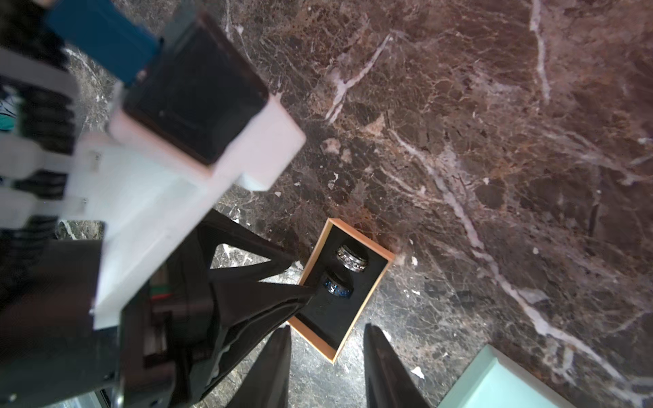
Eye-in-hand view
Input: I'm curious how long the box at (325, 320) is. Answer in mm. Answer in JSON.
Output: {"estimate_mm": 83}
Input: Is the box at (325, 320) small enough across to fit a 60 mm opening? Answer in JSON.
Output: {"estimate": true}
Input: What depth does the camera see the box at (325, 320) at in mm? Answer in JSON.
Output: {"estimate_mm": 170}
